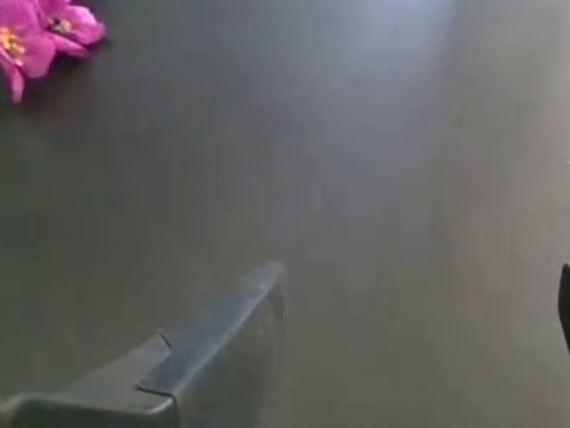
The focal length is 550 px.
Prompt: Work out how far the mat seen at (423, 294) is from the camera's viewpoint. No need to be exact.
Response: 16 cm

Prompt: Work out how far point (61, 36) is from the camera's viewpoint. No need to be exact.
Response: 22 cm

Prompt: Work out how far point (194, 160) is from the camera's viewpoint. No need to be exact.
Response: 20 cm

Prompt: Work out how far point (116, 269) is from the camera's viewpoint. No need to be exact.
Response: 18 cm

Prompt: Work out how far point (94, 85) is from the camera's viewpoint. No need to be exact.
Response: 22 cm

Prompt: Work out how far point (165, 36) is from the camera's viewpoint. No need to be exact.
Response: 24 cm

